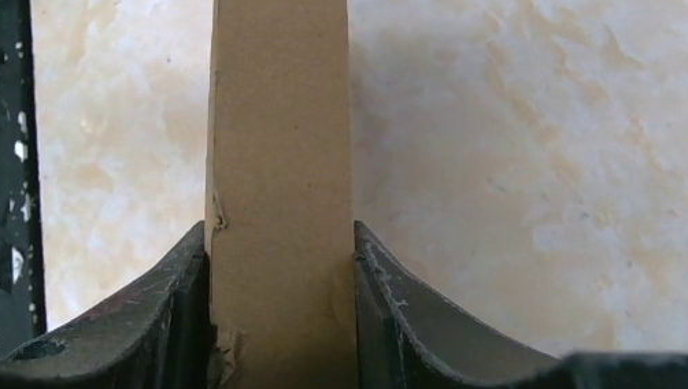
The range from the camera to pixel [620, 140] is 12 inches.
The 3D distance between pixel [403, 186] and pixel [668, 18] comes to 6 inches.
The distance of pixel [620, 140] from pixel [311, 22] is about 8 inches.
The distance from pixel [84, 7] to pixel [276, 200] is 11 inches.
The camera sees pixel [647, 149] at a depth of 11 inches.
